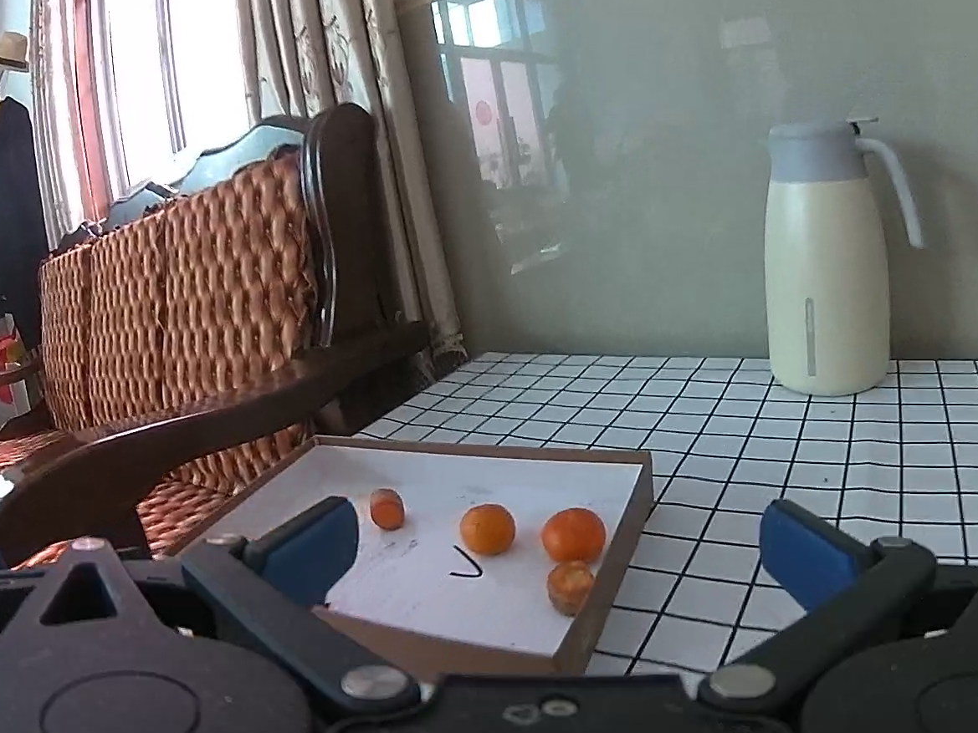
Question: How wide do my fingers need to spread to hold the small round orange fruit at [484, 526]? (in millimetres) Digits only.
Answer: 40

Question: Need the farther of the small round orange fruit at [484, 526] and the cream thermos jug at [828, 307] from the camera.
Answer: cream thermos jug

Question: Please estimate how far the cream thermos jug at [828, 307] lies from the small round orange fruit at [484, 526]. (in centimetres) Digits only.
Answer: 37.6

